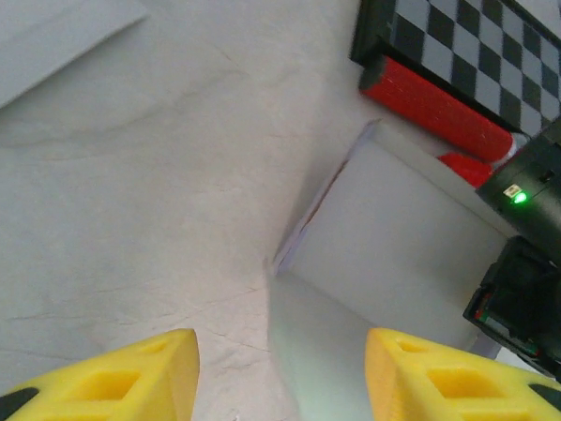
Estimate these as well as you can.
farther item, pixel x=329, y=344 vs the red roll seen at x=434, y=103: red roll seen at x=434, y=103
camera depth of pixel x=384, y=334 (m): 0.085
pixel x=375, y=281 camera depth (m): 0.323
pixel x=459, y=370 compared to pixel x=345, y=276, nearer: pixel x=459, y=370
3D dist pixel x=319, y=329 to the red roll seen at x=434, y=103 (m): 0.247
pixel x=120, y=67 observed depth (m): 0.265
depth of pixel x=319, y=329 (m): 0.303
